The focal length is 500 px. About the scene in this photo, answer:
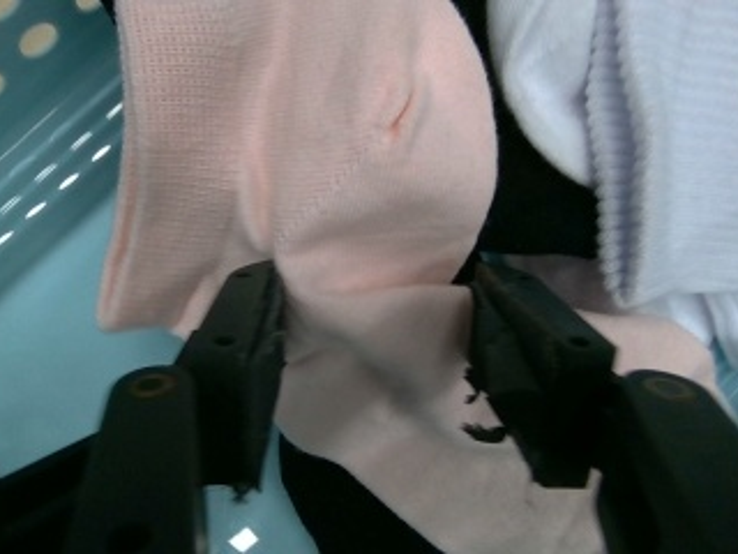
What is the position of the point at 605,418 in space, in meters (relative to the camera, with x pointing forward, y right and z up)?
(0.073, 0.033, -0.020)

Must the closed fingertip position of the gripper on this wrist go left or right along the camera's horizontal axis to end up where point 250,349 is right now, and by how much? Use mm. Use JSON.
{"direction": "left", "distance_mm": 19}

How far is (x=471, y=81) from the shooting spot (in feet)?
0.308

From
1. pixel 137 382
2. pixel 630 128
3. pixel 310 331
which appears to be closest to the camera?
pixel 137 382

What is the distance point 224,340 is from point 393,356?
31mm

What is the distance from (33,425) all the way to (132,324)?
0.047m

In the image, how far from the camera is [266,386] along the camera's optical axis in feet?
0.255

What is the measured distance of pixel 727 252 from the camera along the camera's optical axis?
130 mm

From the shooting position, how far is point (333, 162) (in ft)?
0.297

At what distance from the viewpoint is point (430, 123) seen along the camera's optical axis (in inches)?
3.53

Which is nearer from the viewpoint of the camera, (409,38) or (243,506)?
(409,38)

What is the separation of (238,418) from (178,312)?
1.44 inches

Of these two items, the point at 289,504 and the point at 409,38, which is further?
the point at 289,504

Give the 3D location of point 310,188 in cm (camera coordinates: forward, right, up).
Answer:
(9.2, -1.1, 1.6)

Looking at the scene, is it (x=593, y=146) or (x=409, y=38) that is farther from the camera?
(x=593, y=146)

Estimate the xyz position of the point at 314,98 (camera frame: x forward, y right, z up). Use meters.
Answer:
(0.093, -0.010, 0.033)

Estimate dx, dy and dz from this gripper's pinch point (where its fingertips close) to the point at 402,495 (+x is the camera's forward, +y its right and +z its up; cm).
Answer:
(0.9, 0.6, -4.6)

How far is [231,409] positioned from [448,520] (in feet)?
0.264

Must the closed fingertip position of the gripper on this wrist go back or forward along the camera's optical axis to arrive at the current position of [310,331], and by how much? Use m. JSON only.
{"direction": "back", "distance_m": 0.025}

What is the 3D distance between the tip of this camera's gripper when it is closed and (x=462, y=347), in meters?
0.025

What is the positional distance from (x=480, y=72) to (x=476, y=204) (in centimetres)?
2.4

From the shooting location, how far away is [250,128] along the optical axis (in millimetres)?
96

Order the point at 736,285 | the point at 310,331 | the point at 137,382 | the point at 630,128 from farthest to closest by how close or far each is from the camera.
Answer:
the point at 736,285
the point at 630,128
the point at 310,331
the point at 137,382

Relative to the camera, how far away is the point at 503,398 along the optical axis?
3.11 inches

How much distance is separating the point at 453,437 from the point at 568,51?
0.086m

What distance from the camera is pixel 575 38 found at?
0.110 m

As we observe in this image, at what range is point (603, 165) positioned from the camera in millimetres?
114
